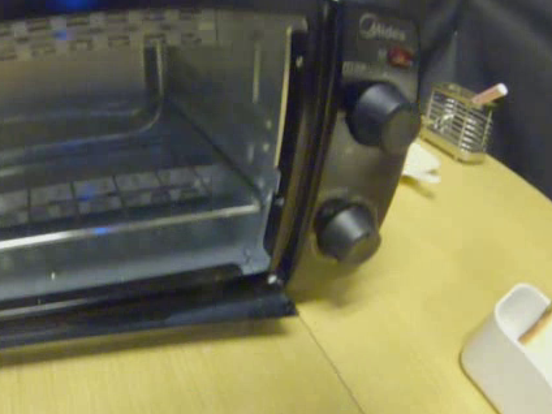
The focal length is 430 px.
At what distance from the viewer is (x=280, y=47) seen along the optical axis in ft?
0.56

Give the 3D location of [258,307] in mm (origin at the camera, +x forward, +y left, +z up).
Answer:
(217, 8, -59)

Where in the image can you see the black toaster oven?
[34, 168]

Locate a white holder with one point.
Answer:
(538, 404)

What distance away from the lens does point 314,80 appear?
17.0 cm

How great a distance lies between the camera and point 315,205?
0.658 feet

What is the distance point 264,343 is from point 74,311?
110 millimetres

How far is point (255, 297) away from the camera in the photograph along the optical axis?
221 mm

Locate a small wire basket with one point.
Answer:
(458, 117)

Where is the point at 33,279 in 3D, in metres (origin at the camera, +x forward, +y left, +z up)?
(0.183, 0.119, -0.040)

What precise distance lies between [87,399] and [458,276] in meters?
0.29

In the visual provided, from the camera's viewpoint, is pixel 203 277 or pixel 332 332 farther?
pixel 332 332

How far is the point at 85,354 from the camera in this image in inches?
7.86

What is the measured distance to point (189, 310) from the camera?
20.2 cm

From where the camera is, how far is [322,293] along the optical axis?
0.28 m

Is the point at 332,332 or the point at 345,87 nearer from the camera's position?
the point at 345,87

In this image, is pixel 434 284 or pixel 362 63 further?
pixel 434 284

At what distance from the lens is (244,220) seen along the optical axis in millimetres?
219

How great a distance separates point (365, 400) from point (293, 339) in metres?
0.06
